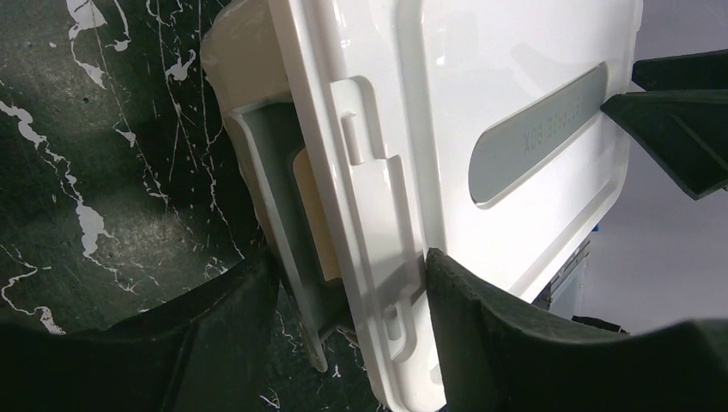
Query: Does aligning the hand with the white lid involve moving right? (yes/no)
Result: yes
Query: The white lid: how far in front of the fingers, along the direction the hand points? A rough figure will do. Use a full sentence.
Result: The forward distance from the fingertips along the approach axis to the white lid is 30 millimetres.
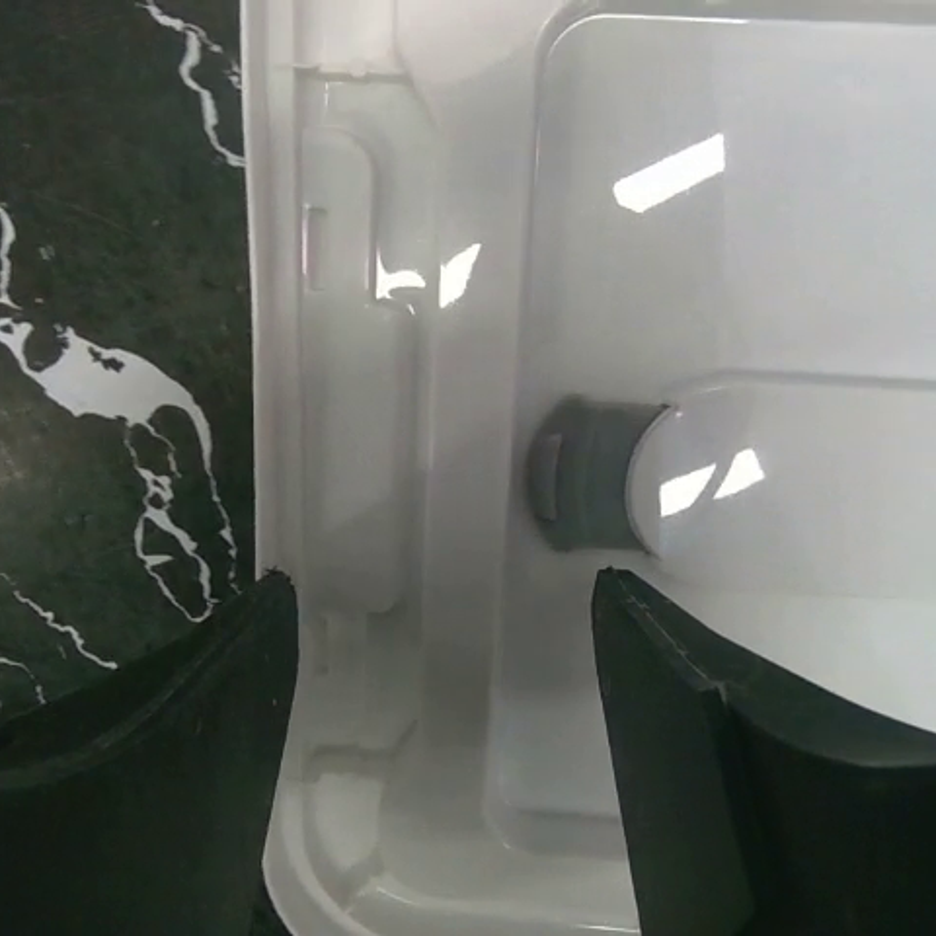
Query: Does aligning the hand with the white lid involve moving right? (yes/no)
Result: yes
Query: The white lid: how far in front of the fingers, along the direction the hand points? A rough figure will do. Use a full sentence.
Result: The forward distance from the fingertips along the approach axis to the white lid is 33 millimetres.
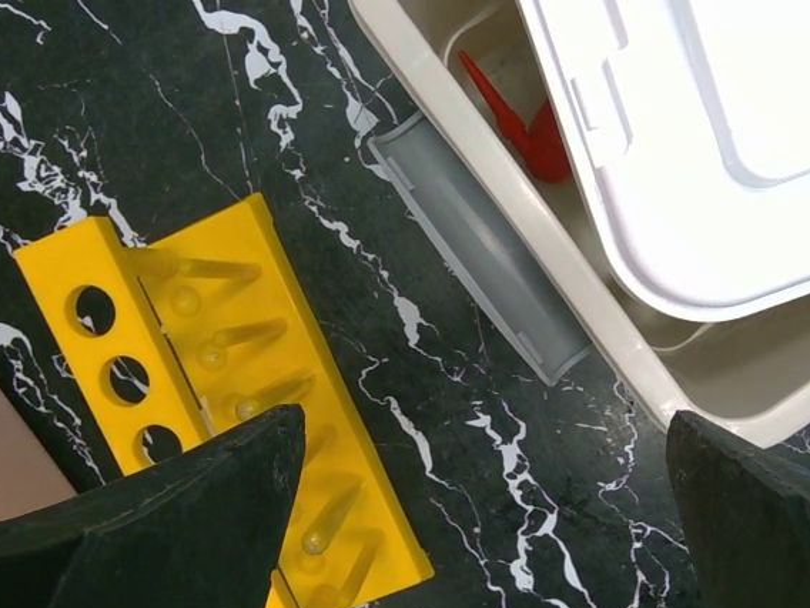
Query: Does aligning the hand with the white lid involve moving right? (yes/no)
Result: yes
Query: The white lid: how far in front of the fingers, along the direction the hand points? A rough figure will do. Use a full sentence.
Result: The forward distance from the fingertips along the approach axis to the white lid is 74 millimetres.
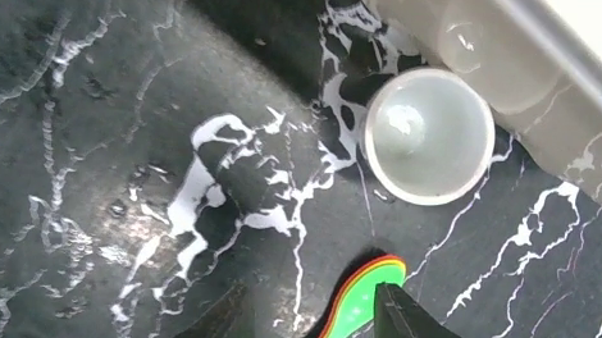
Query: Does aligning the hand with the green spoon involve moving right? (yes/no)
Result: yes
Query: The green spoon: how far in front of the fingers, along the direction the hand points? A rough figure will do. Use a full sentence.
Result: The forward distance from the fingertips along the approach axis to the green spoon is 30 millimetres.
